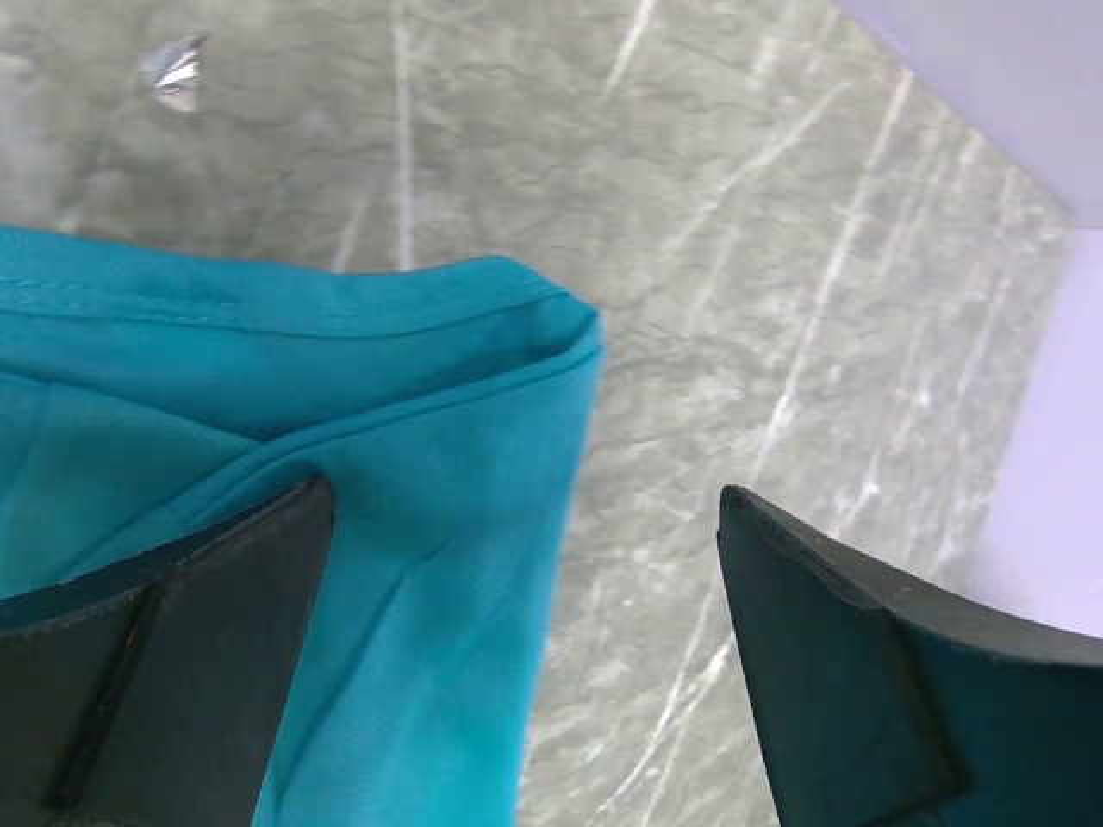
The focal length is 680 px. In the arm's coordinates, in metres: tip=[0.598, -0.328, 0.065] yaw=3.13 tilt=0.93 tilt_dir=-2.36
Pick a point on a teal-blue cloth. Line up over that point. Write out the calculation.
Teal-blue cloth: pixel (178, 386)
Going straight down, the gripper lands at: (455, 468)
Offset right in the image ≈ -0.057 m
Offset up in the image ≈ 0.028 m
Image right, in the arm's axes = (cos(yaw), sin(yaw)) = (cos(3.13), sin(3.13)) = (-1.000, 0.012)
Image up, in the arm's axes = (-sin(yaw), cos(yaw)) = (-0.012, -1.000)
Move = offset right × image right + offset up × image up = -0.057 × (-1.000, 0.012) + 0.028 × (-0.012, -1.000) = (0.057, -0.029) m
New position = tip + move = (0.598, -0.328) + (0.057, -0.029) = (0.655, -0.357) m
Length of the move = √(0.057² + (-0.029)²) = 0.064 m
Lined up before the move (within 0.02 m)? 0.064 ≥ 0.02, so no
